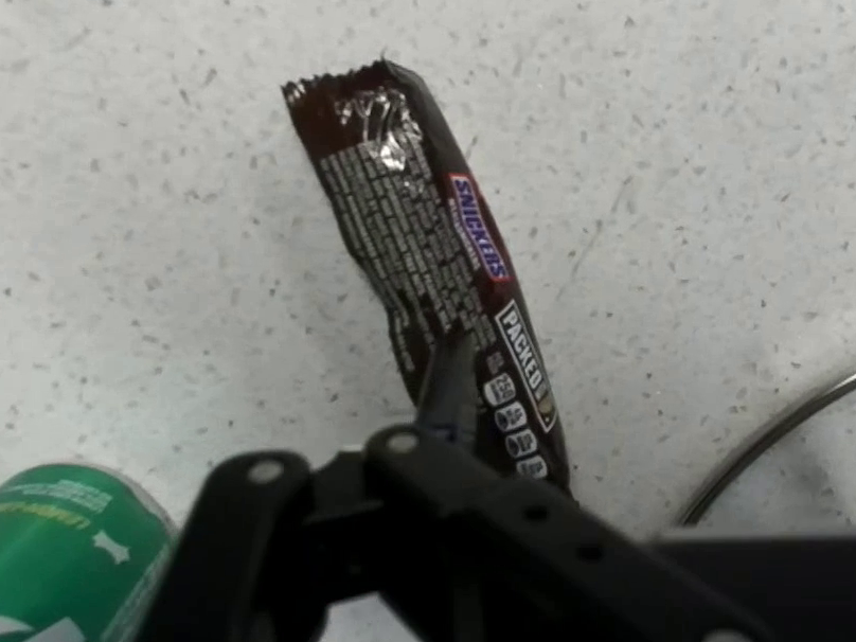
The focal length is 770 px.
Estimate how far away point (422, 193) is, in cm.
18.7
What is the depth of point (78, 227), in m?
0.213
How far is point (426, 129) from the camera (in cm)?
18.8
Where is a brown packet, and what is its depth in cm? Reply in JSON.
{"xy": [409, 207], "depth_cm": 18.7}
